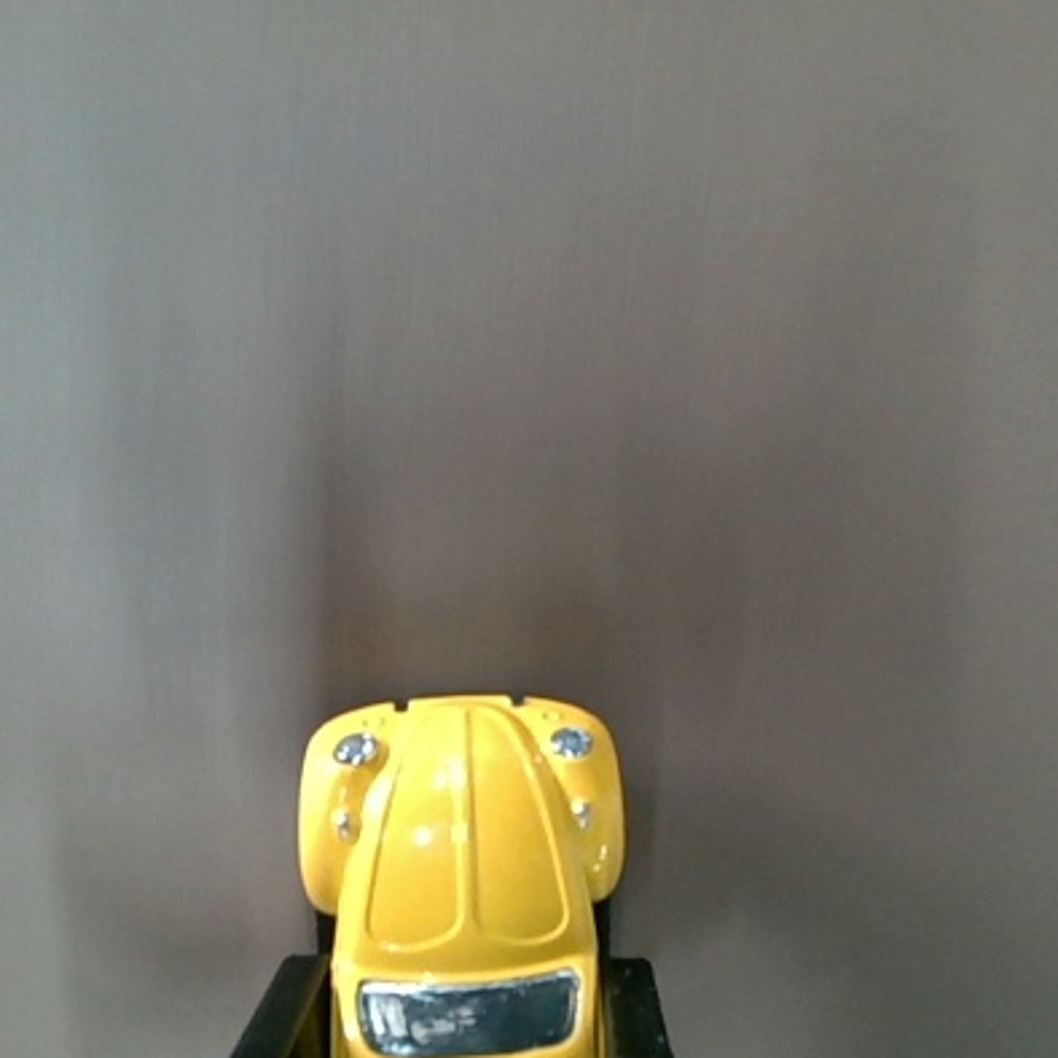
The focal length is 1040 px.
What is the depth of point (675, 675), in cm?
17.0
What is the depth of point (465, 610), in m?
0.164
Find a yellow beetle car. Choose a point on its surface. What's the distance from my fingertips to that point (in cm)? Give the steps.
Where the fingertips would meet: pixel (464, 1012), depth ~ 16.4 cm
Yellow beetle car: pixel (457, 814), depth ~ 14.5 cm
Ahead = object depth - fingertip depth = 14.5 - 16.4 = -1.9 cm
Right of the fingertips ~ 0.0 cm
Down from the fingertips ~ -3.5 cm
Total distance = sqrt(ahead**2 + right**2 + down**2) = sqrt((-1.9)**2 + 0.0**2 + (-3.5)**2) = 4.0 cm
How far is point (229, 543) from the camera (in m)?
0.158
